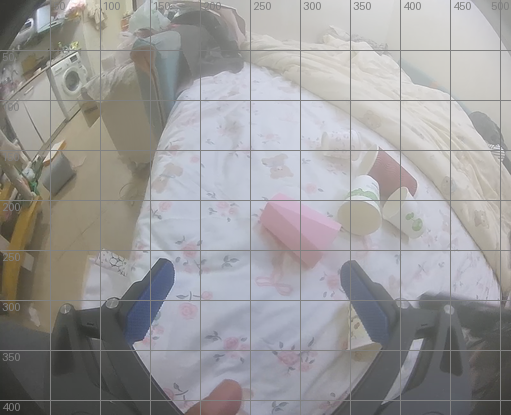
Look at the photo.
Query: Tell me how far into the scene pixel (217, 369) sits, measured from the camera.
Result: 160 millimeters
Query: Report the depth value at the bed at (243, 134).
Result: 398 millimeters
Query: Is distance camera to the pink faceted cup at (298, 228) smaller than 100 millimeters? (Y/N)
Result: N
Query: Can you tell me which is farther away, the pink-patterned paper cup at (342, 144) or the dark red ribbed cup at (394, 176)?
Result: the pink-patterned paper cup
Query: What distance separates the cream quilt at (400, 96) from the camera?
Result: 595 millimeters
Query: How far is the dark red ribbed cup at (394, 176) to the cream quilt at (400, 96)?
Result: 638 millimeters
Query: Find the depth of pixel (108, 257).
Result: 507 millimeters
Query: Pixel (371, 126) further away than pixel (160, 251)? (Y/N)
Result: Y
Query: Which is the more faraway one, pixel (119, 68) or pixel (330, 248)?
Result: pixel (119, 68)
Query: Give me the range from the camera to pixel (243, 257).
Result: 252 millimeters
